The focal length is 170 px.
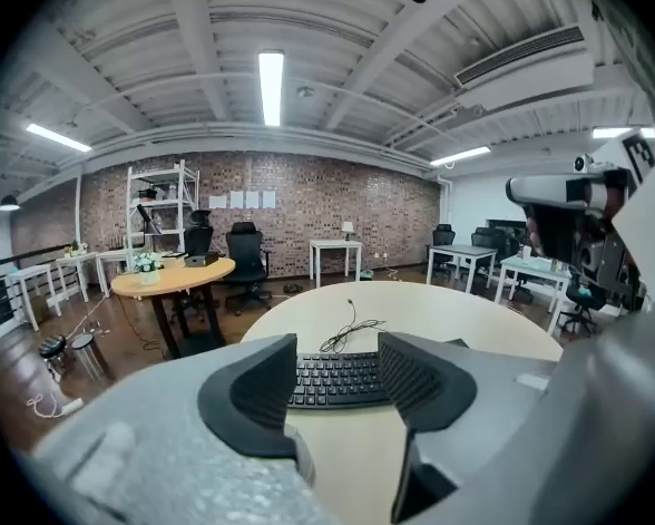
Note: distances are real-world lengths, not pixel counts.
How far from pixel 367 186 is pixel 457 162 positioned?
2144 mm

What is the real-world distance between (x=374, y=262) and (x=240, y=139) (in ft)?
11.676

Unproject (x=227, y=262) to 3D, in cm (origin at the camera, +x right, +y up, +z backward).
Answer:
(-84.9, -0.7, -131.5)

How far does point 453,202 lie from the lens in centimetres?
350.8

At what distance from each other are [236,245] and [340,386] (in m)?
2.291

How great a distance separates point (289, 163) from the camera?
8.657 ft

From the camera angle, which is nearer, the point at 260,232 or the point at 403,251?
the point at 260,232

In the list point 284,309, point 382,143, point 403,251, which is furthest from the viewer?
point 403,251

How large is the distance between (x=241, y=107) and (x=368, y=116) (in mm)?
2046

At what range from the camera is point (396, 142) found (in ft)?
8.268

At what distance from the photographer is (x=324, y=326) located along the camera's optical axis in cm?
51.5

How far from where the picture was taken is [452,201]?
3.530 metres

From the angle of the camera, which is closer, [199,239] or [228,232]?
[199,239]

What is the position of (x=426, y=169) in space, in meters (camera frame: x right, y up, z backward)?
(2.388, 2.233, -3.337)

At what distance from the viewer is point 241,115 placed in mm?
2015

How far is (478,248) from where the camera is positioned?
252.1 centimetres

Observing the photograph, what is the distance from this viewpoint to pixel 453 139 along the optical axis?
78.36 inches

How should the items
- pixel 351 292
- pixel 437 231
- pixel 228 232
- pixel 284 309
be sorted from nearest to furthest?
pixel 284 309
pixel 351 292
pixel 228 232
pixel 437 231

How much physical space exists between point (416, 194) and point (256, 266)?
385.8 cm

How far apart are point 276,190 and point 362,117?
192.2 centimetres

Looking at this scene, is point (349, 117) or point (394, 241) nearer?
point (349, 117)

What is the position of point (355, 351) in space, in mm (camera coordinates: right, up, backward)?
(71, -229, -399)

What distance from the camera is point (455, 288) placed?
258.7 cm
